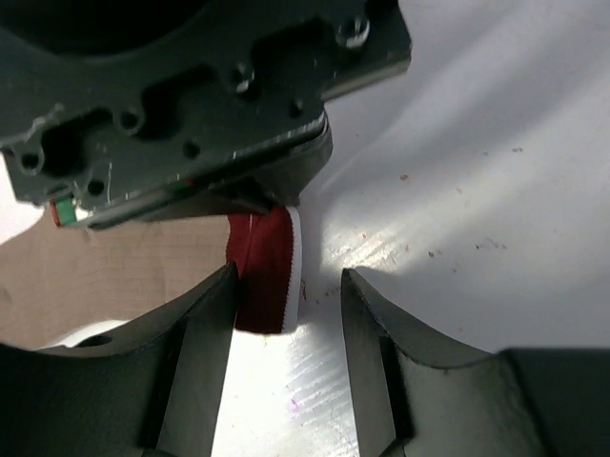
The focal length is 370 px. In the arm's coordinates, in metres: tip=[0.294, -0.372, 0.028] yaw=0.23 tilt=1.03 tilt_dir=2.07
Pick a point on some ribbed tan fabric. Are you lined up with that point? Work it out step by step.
Ribbed tan fabric: pixel (67, 278)
Spot straight below the gripper: (294, 274)
Offset right in the picture: about -0.169 m
Offset up in the picture: about -0.008 m
Picture right, in the arm's axes = (cos(yaw), sin(yaw)) = (cos(0.23), sin(0.23)) = (0.974, 0.228)
Picture up, in the arm's axes = (-sin(yaw), cos(yaw)) = (-0.228, 0.974)
Move = offset right * picture right + offset up * picture up = -0.169 * (0.974, 0.228) + (-0.008) * (-0.228, 0.974) = (-0.163, -0.046) m
New position = tip + move = (0.294, -0.372) + (-0.163, -0.046) = (0.131, -0.418) m
Length of the move = sqrt((-0.163)^2 + (-0.046)^2) = 0.169 m
Lined up (within 0.02 m)? 0.169 >= 0.02, so no
